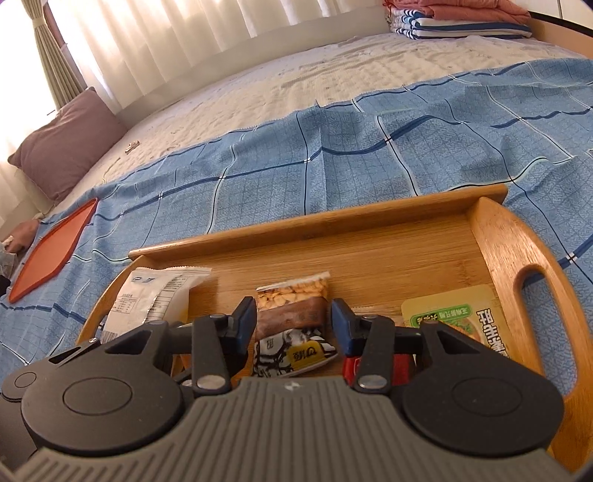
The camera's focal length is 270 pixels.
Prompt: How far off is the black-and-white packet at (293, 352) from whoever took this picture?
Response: 0.146 m

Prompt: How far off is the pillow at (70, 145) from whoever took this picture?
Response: 0.957 m

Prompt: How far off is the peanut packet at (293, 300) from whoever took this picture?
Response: 0.177 m

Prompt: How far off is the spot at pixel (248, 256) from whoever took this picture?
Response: 0.232 m

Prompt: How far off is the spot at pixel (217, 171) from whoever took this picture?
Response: 0.360 m

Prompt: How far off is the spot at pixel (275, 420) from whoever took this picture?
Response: 0.045 m

